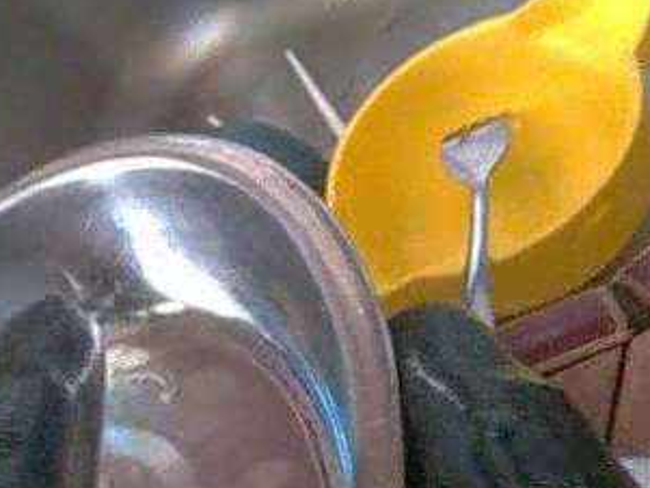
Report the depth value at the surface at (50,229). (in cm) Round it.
It's 16 cm away.

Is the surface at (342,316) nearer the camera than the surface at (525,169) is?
yes

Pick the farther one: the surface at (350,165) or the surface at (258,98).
The surface at (258,98) is the farther one.

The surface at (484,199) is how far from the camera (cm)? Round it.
The depth is 28 cm.

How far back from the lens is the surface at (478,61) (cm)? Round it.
32 cm from the camera.

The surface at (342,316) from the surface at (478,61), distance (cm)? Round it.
That's roughly 24 cm.

